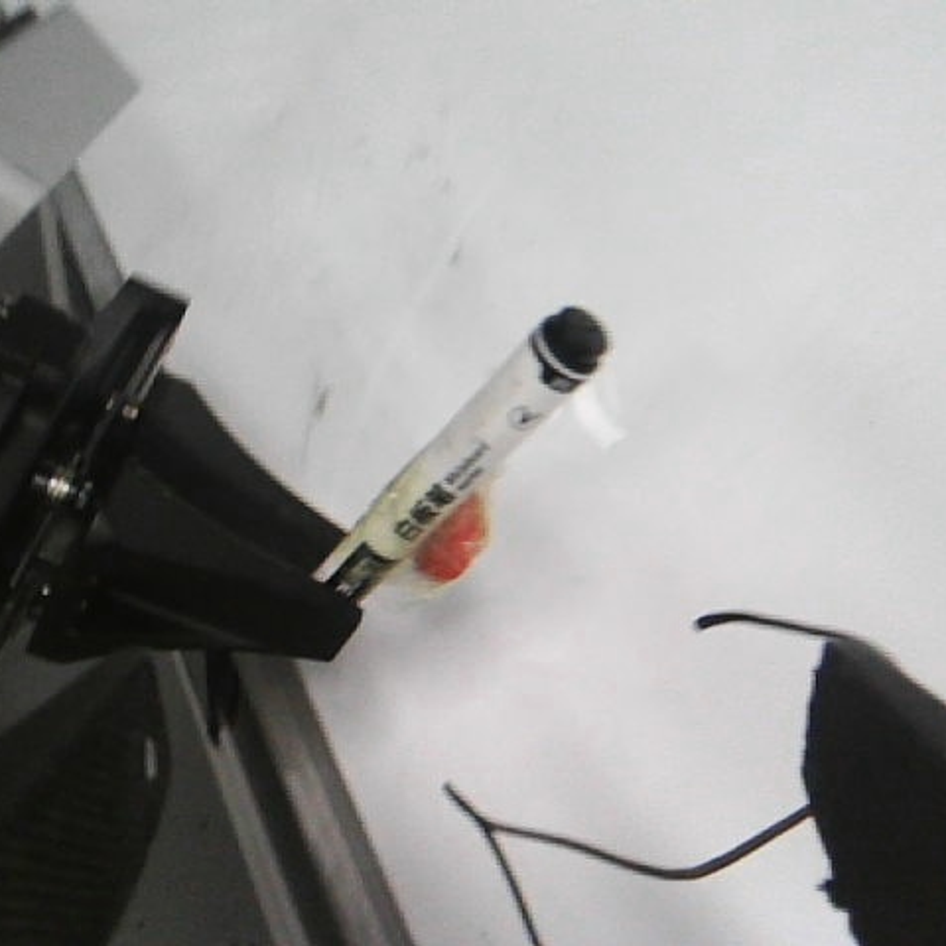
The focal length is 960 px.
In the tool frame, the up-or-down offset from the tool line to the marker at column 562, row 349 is 24 millimeters up.
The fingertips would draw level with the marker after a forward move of 84 millimeters.
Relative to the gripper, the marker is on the right.
